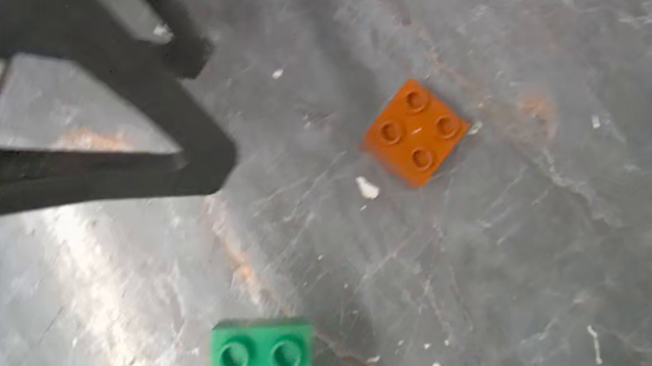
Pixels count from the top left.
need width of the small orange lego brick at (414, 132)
about 1.2 inches
